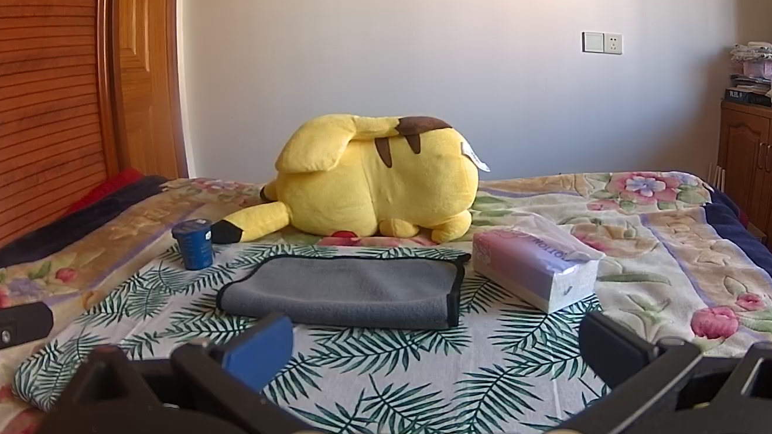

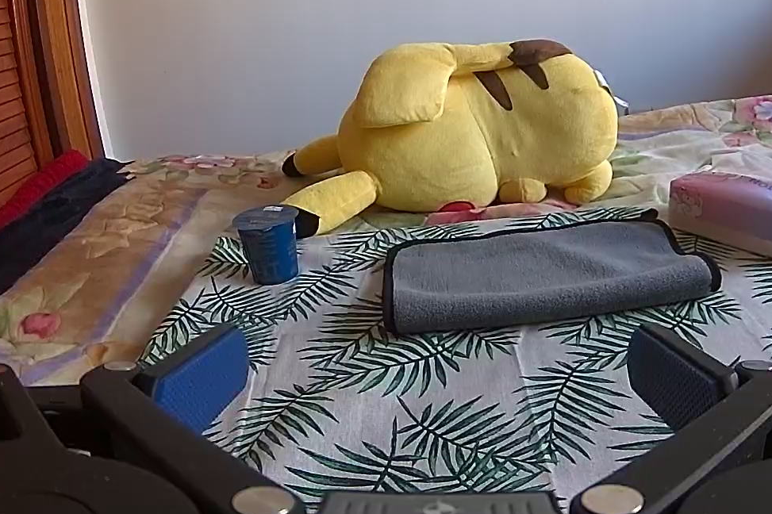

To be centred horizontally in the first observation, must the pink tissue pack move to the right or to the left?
left
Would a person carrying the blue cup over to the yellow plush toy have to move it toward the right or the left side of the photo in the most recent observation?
right
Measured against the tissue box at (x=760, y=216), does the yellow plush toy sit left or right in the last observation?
left
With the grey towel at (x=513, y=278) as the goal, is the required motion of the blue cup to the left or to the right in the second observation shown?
right
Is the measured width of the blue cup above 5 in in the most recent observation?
no
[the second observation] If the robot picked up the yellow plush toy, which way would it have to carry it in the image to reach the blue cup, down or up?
down
